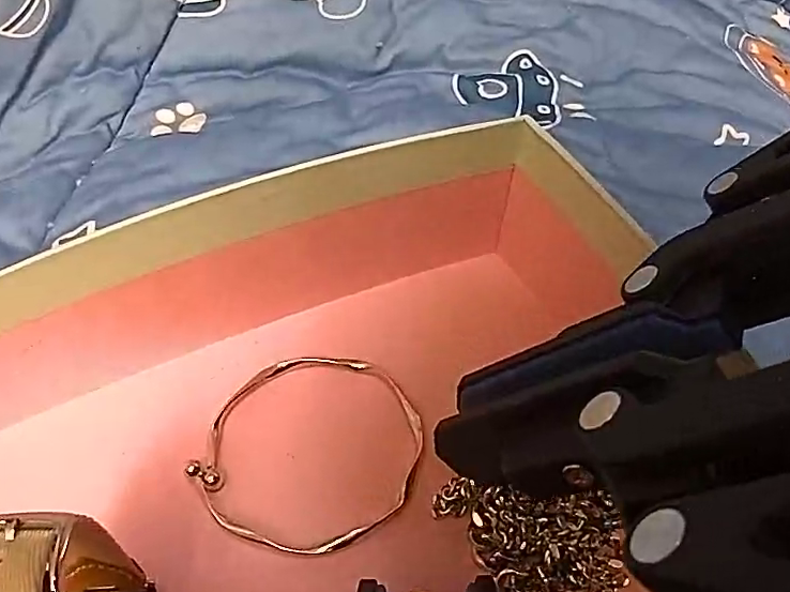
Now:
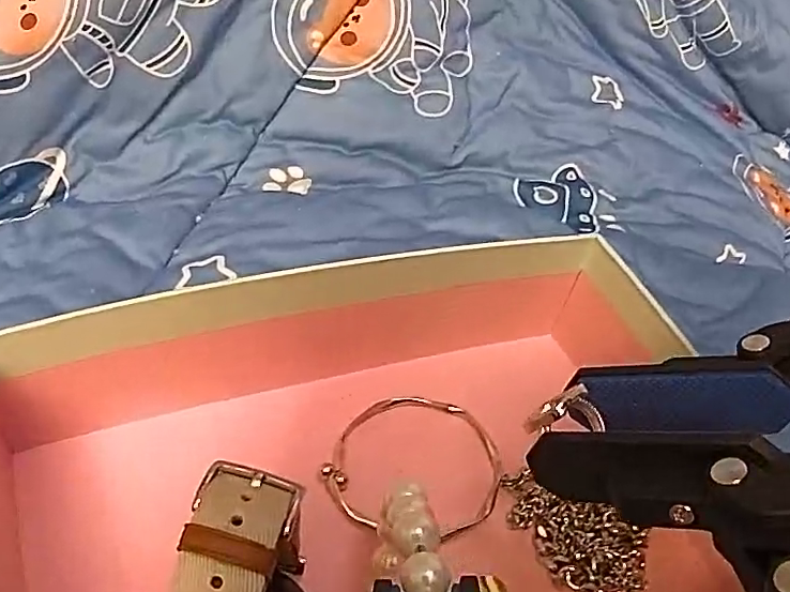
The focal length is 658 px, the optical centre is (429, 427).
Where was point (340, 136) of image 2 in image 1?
[236, 59]
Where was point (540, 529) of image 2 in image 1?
[475, 517]
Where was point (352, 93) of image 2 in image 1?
[244, 9]
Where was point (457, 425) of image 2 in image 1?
[368, 386]
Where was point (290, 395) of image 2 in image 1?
[161, 376]
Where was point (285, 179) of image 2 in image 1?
[174, 119]
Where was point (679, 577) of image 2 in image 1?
hidden
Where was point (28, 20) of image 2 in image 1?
out of view
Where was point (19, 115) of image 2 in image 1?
out of view
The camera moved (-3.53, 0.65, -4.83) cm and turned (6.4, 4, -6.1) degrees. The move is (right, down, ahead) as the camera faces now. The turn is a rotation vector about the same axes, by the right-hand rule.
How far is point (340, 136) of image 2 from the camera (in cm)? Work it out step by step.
Same point in image 1: (236, 59)
Lens distortion: too large to triangulate
Depth: about 27.3 cm
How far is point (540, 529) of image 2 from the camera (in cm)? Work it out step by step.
Same point in image 1: (475, 517)
Lens distortion: small
With the camera's turn undone = (475, 517) rotated by (-6.4, -4, 6.1) degrees = (416, 595)
Disparity in x = 416 - 540 = -124 px
Pixels from centre = 416 - 429 = -13 px
Depth = (focal length * move right - pixels from centre * move ahead) / disparity = (658 * (-3.53) - (-13) * (-4.83)) / (-124) = (-2322.74 - 62.79) / (-124) = -2385.53 / (-124) = 19.2 cm
